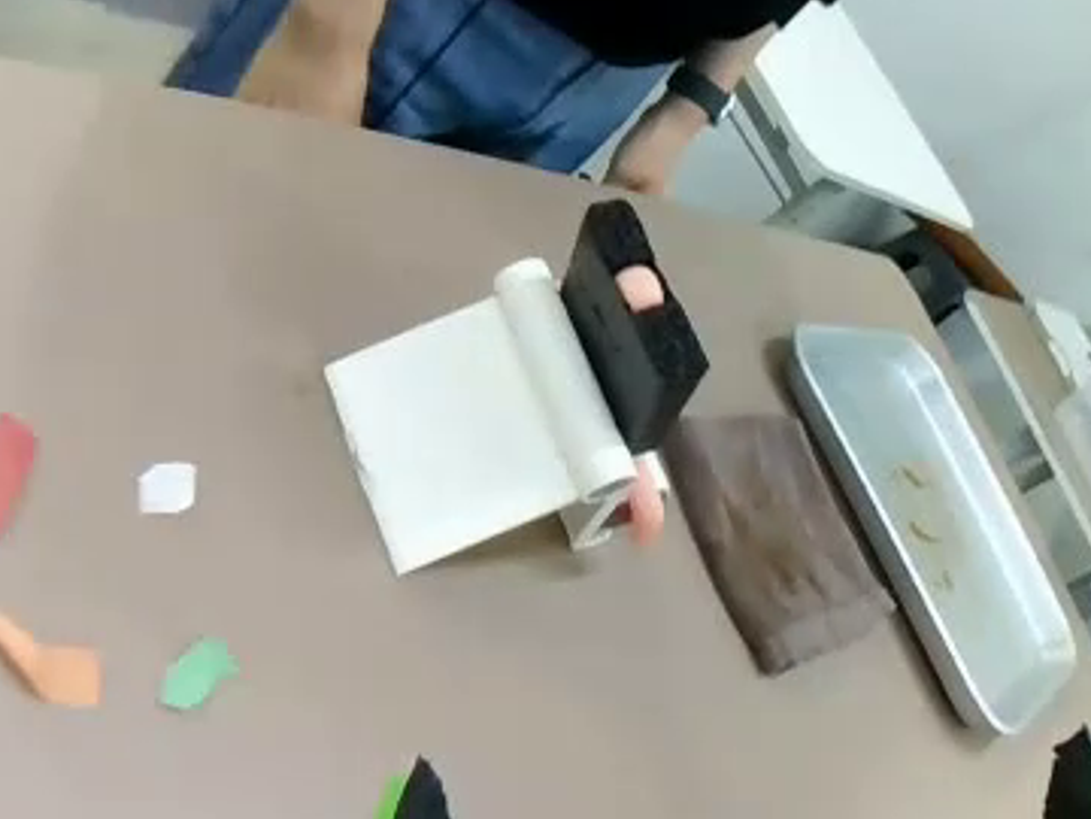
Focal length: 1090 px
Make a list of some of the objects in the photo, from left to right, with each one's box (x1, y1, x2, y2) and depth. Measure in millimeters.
1. white paper piece: [136, 461, 197, 516]; 388 mm
2. green paper piece: [161, 637, 239, 710]; 364 mm
3. white paper piece: [327, 261, 633, 573]; 469 mm
4. white paper roll: [494, 258, 633, 500]; 452 mm
5. brown cloth: [664, 416, 894, 673]; 690 mm
6. silver metal tray: [791, 325, 1076, 734]; 937 mm

